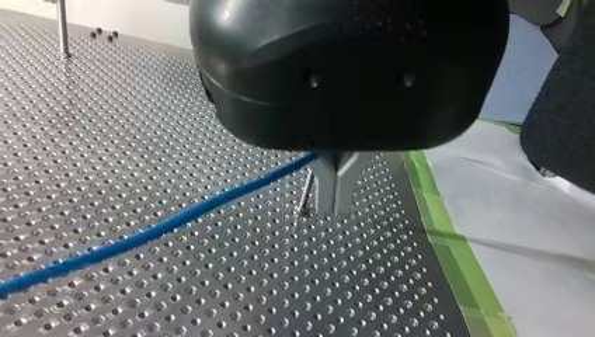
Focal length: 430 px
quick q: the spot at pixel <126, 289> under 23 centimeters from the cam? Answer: no
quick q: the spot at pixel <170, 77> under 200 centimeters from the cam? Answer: yes
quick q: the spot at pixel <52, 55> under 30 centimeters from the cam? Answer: no
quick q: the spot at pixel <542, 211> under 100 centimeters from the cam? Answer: yes
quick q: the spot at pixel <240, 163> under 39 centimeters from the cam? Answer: no
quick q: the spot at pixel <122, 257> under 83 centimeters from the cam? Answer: yes
